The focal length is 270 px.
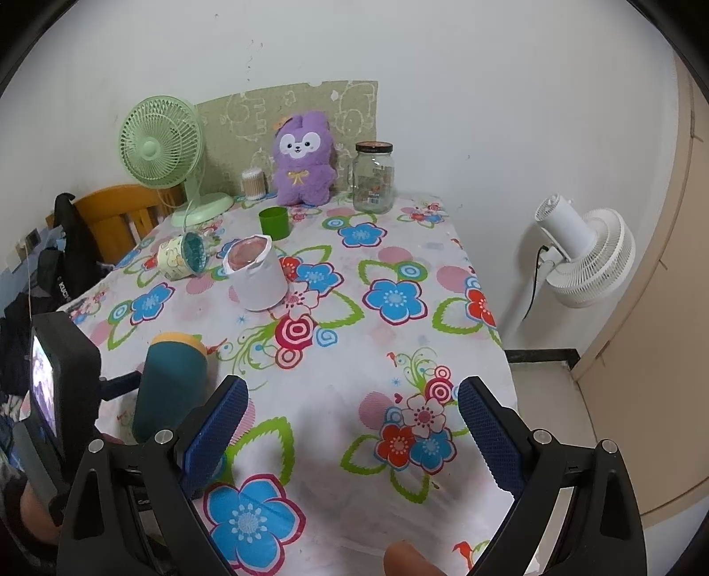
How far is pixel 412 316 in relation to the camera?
31.6 cm

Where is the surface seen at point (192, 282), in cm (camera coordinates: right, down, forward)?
(-25.1, -3.3, 37.3)

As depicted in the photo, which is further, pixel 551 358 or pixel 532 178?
pixel 551 358

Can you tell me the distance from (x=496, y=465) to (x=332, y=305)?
0.901 feet

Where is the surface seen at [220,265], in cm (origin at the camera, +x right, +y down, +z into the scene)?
(-21.6, -6.1, 40.4)

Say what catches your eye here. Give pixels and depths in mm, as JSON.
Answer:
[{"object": "white fan", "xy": [581, 257], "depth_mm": 470}]

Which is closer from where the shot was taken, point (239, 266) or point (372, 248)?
point (239, 266)

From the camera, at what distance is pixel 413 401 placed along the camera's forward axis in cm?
23.5

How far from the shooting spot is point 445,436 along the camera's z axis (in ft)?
0.679

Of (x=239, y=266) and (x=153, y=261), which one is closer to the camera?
(x=239, y=266)

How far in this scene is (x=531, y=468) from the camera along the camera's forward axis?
56 millimetres

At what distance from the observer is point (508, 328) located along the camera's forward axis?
92.4 cm

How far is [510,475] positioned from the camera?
0.062 m

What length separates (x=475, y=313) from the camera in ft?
1.050

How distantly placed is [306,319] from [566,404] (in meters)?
1.273

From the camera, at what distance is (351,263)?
398 mm

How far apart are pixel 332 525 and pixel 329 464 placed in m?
0.054

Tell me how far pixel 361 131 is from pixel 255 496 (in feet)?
2.212
